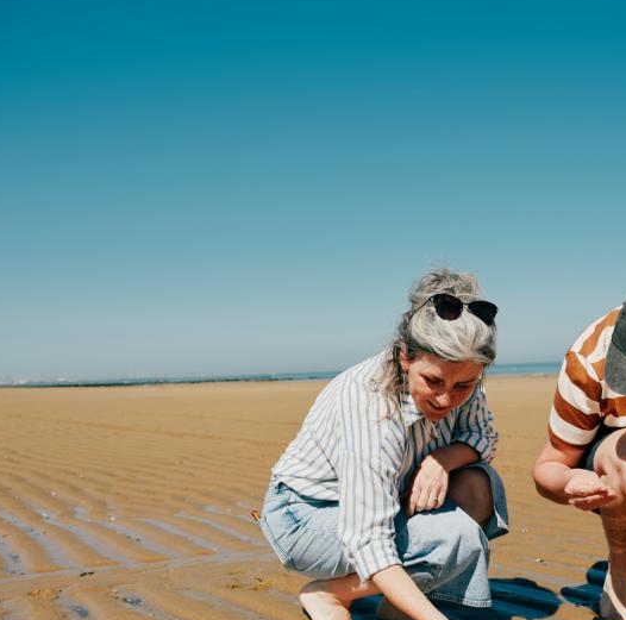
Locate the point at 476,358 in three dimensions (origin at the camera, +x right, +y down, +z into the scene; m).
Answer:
(0.50, 0.15, 2.53)

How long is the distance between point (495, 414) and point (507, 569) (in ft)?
33.4

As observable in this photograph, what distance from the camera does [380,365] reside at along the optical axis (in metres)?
2.77

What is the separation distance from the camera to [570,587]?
11.7ft

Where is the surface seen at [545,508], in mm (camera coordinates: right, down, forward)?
(1570, 1347, 5559)

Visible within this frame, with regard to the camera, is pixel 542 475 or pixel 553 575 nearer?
pixel 542 475

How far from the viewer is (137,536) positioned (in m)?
5.13

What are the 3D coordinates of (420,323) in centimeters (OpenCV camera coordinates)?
(33, 4, 257)

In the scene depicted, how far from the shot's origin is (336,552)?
2.93 metres

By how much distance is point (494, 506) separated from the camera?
10.1 ft

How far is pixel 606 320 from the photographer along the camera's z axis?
2861mm

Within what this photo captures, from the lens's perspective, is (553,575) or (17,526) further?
(17,526)

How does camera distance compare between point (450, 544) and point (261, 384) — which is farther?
point (261, 384)

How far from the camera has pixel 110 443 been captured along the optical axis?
10.9 meters

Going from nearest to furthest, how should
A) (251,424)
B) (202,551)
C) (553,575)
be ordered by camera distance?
(553,575) < (202,551) < (251,424)

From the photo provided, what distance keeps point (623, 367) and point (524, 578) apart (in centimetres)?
156

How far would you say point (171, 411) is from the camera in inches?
718

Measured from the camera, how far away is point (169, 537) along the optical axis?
5.07 m

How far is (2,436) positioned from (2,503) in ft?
21.0

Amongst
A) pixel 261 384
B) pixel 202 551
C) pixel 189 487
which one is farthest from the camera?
pixel 261 384

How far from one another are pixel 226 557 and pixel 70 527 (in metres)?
1.41

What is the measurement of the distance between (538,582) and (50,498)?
4.14 metres

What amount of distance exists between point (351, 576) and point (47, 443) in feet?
28.7
